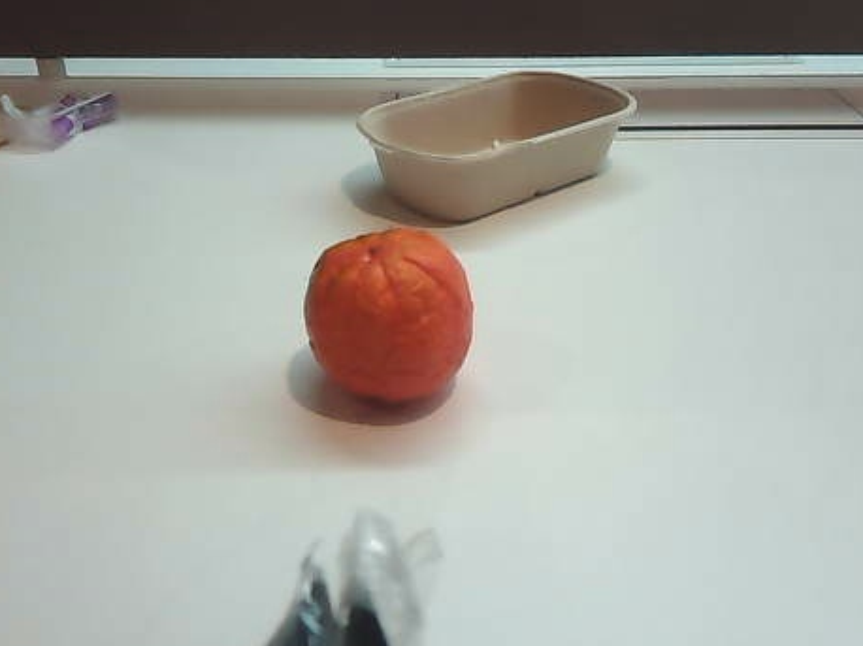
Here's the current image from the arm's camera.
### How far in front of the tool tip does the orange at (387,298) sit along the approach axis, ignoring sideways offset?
21.4 cm in the pointing direction.

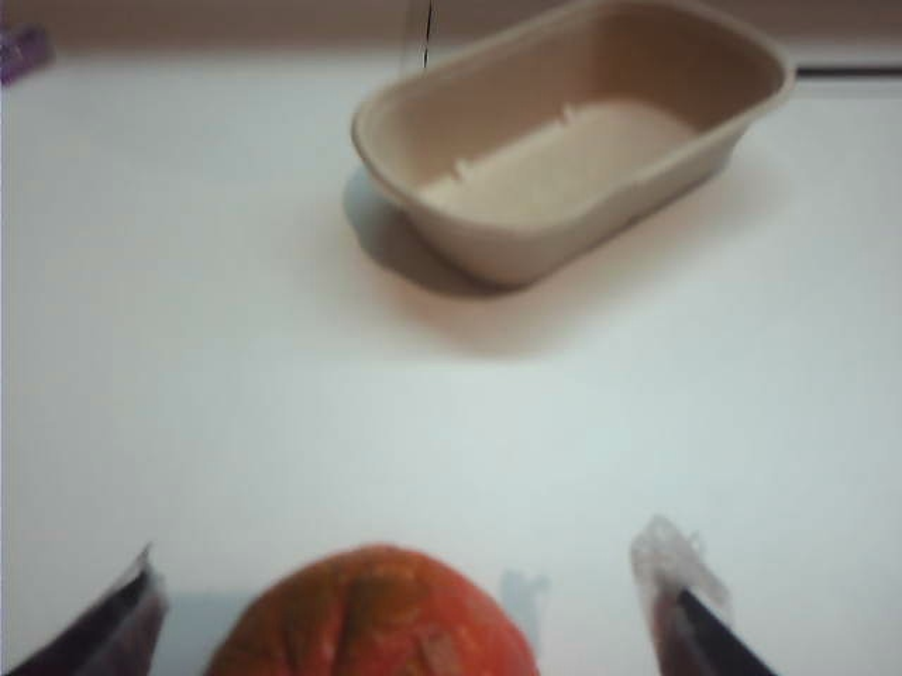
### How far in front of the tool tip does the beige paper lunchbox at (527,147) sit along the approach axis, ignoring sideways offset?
26.5 cm in the pointing direction.

